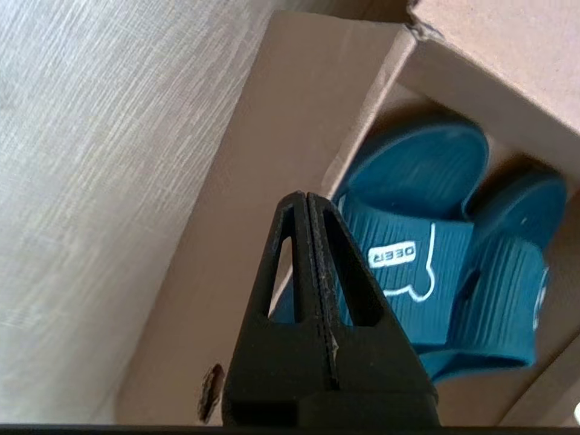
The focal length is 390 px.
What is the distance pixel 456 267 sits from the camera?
0.263 meters

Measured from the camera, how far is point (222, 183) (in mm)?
234

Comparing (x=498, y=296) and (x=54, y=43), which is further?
(x=498, y=296)

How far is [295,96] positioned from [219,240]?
89 millimetres

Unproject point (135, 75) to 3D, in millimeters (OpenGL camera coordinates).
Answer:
(-84, 77, -209)

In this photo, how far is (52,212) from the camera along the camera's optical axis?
22.7 cm

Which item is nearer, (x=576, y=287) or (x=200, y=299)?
(x=200, y=299)

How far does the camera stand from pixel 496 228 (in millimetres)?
285

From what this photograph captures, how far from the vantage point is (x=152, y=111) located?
8.73 inches

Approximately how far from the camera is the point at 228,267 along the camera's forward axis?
0.204m

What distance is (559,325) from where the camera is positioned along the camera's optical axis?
332 mm

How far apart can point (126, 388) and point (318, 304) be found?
0.896ft

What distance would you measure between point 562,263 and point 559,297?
0.095ft

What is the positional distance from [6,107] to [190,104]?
0.094m

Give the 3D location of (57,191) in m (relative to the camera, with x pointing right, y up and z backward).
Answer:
(-0.137, 0.015, -0.222)

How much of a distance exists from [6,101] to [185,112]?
0.091 metres

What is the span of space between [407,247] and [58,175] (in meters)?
0.210

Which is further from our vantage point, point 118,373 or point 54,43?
point 118,373

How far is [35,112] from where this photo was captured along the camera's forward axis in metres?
0.199

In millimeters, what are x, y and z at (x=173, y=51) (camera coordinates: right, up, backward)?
(-64, 90, -210)

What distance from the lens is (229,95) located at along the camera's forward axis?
0.237m
